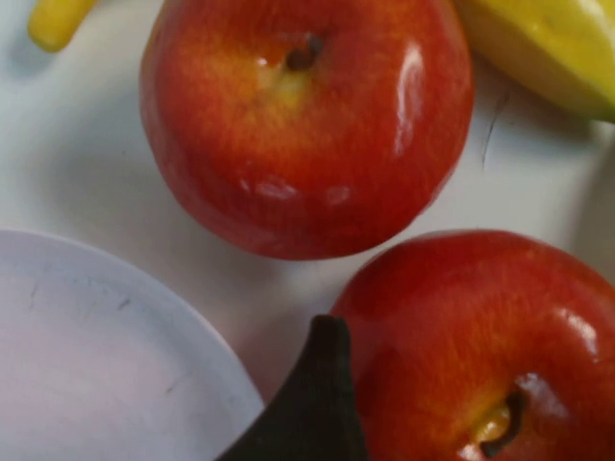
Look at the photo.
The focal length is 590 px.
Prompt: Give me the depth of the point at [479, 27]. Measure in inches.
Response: 7.0 in.

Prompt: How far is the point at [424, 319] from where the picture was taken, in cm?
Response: 12.0 cm.

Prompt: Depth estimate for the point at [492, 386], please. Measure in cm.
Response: 11.8 cm.

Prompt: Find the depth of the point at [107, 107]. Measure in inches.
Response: 7.6 in.

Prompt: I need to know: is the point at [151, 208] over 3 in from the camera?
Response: Yes.

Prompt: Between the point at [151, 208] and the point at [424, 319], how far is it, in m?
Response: 0.106 m.

